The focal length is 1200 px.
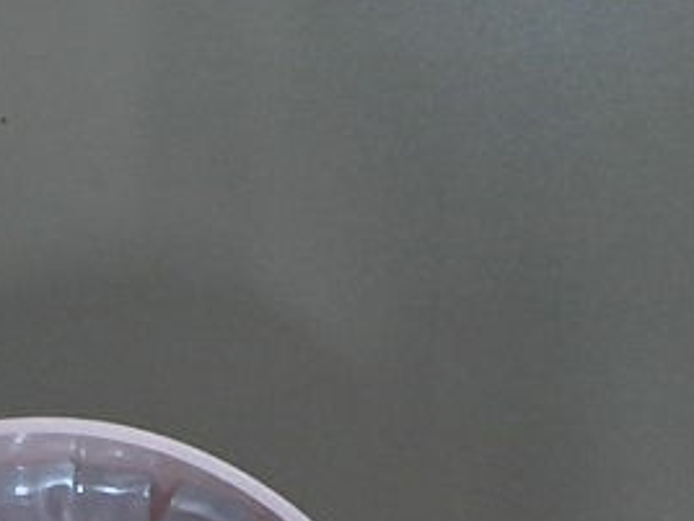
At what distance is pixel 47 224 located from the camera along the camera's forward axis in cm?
39.2

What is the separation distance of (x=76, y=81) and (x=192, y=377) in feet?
0.348

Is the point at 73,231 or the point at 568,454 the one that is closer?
the point at 568,454

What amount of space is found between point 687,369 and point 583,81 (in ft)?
0.304

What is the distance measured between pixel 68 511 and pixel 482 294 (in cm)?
13.8

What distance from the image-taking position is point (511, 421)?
365 millimetres

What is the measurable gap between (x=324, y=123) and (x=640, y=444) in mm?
138

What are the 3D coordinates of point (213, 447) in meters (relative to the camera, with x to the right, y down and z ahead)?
(-0.042, 0.058, 0.377)

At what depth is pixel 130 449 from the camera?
301 millimetres

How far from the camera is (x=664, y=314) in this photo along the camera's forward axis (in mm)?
362

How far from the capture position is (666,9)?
0.371 meters

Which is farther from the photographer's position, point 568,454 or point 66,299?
point 66,299

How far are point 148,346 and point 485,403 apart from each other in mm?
108

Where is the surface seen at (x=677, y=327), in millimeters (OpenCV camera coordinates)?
(98, 20, 361)

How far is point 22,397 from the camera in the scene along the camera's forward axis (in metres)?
0.387

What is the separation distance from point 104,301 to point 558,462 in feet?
0.493

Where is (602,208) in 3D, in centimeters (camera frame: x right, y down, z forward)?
(7.8, -1.6, 36.8)

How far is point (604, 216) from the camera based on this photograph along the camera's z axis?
36.8 centimetres

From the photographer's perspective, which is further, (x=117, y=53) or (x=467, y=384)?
(x=117, y=53)

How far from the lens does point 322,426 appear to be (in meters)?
0.373

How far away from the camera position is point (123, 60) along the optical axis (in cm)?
39.4
